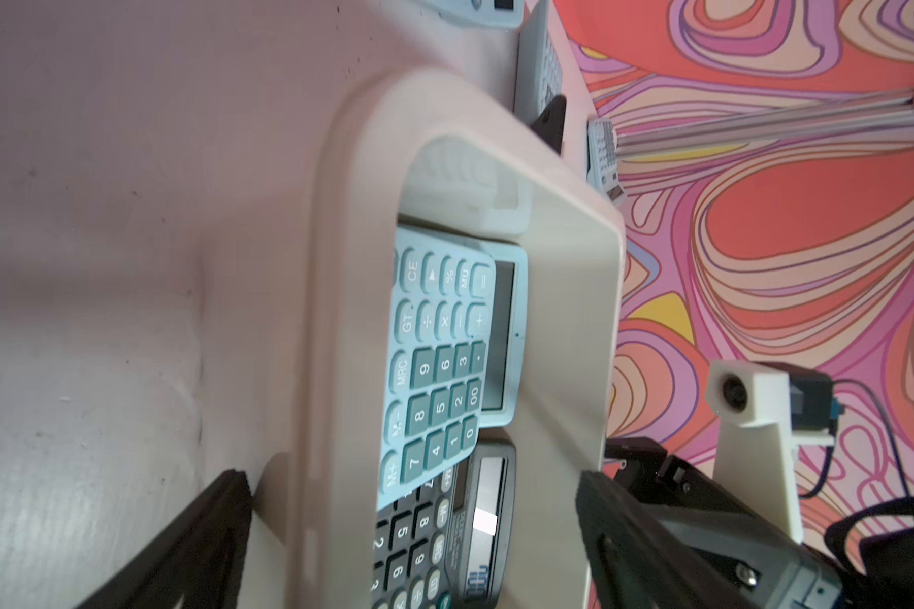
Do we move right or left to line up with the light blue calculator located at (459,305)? right
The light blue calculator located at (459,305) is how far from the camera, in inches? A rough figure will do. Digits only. 7
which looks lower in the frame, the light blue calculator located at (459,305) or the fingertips the fingertips
